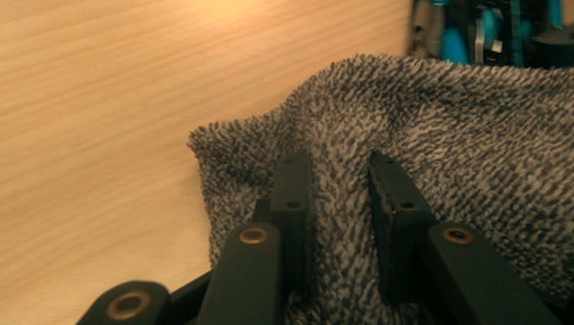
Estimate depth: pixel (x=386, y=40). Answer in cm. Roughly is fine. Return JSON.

{"result_cm": 17}

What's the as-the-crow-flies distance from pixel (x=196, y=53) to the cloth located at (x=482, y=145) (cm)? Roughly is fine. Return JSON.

{"result_cm": 12}

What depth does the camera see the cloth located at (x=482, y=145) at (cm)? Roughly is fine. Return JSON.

{"result_cm": 9}

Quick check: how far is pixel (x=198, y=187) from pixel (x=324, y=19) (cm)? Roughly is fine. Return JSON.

{"result_cm": 10}

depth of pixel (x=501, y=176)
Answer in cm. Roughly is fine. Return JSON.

{"result_cm": 8}

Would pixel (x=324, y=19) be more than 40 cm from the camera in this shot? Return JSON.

{"result": false}

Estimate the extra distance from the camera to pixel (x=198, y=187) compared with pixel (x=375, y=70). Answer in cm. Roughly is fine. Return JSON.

{"result_cm": 4}

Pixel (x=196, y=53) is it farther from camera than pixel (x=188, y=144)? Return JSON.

{"result": true}

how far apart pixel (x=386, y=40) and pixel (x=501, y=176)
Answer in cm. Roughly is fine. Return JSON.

{"result_cm": 11}

